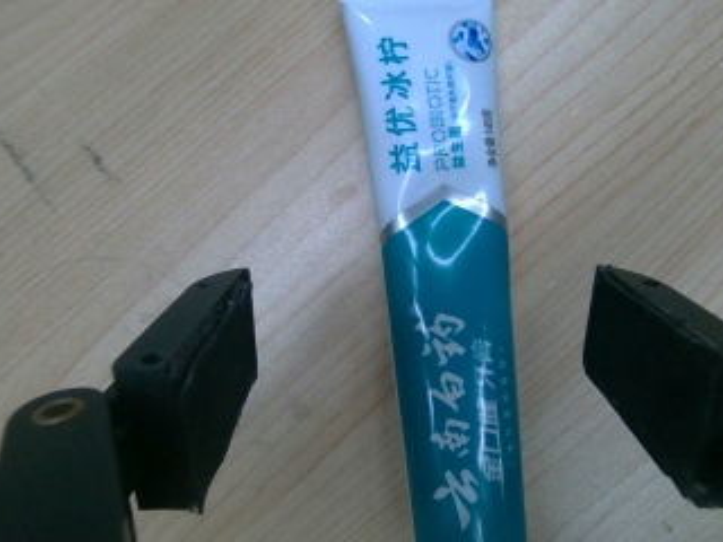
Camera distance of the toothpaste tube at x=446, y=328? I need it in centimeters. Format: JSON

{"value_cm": 12.5}

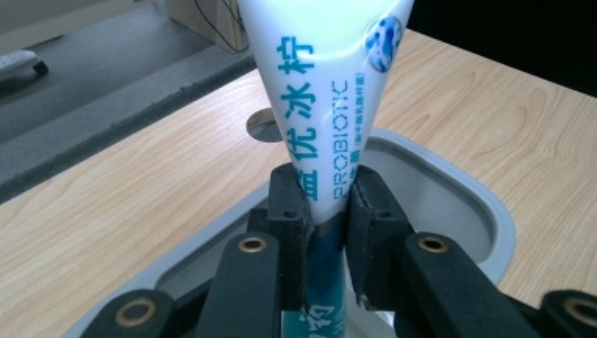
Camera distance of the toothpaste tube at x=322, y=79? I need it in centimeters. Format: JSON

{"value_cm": 7.9}

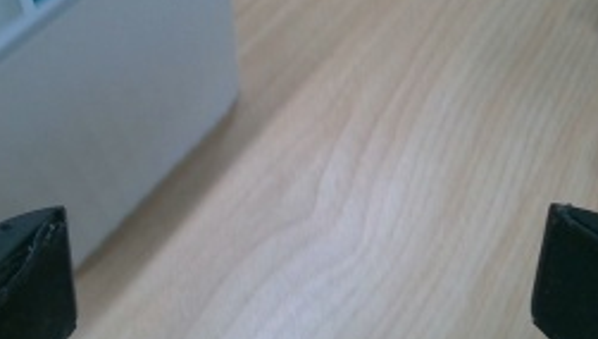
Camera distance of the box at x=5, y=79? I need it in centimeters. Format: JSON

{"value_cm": 13.3}

